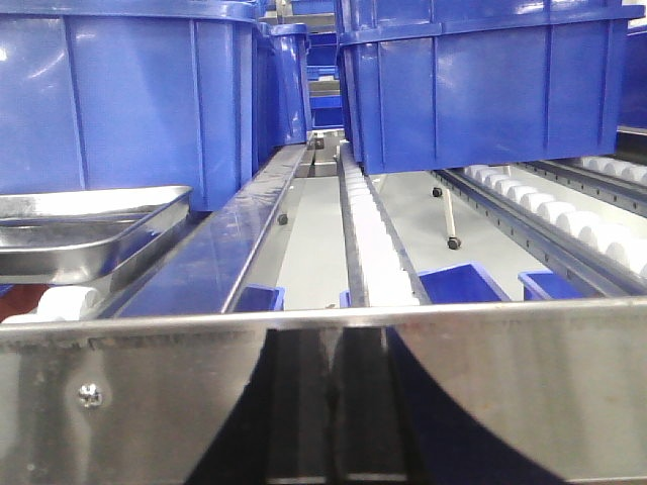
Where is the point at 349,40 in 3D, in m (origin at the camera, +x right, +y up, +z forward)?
(0.032, 0.228, 0.617)

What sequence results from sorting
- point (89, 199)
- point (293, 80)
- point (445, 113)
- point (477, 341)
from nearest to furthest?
1. point (477, 341)
2. point (89, 199)
3. point (445, 113)
4. point (293, 80)

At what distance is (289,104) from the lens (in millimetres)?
853

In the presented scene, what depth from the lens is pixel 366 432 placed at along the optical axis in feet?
0.247

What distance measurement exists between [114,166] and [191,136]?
69 millimetres

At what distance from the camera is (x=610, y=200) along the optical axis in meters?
0.594

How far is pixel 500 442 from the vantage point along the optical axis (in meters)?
0.072

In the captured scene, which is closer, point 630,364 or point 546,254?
point 630,364

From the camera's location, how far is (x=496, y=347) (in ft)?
0.526

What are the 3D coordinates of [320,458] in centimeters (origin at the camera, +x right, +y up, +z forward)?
(0.0, -3.3, 7.1)

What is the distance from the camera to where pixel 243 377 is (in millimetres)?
162

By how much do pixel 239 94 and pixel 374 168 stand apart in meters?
0.249

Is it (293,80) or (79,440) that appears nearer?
(79,440)

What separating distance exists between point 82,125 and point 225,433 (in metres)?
0.404

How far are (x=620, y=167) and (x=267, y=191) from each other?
441mm

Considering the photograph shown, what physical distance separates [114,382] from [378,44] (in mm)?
533

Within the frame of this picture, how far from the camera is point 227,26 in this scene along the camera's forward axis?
0.413 m

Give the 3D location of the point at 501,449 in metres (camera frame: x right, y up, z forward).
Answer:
(0.025, -0.031, 0.070)

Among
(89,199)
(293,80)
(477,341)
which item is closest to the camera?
(477,341)

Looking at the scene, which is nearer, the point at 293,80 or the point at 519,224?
the point at 519,224

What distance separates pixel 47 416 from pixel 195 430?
48 mm

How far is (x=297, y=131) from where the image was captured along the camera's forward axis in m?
0.872

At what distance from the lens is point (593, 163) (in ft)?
2.089
